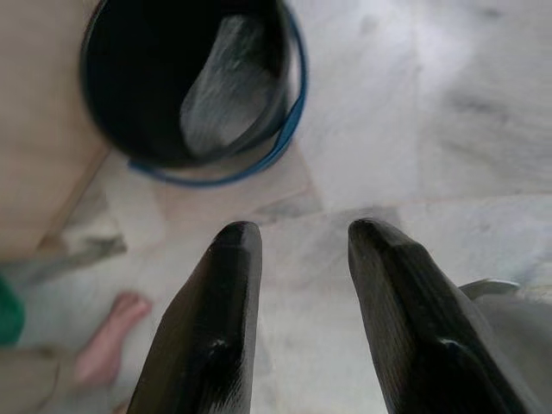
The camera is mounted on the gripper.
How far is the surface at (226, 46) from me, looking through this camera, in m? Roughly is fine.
0.53 metres or so.
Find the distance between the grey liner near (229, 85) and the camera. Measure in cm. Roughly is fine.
57 centimetres.
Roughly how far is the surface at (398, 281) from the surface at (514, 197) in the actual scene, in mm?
About 634 millimetres, straight-line.
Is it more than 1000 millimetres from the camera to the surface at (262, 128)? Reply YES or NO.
NO
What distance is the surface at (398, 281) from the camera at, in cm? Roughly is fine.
Roughly 7 centimetres from the viewpoint.
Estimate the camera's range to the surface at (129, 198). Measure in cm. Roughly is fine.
75 centimetres.
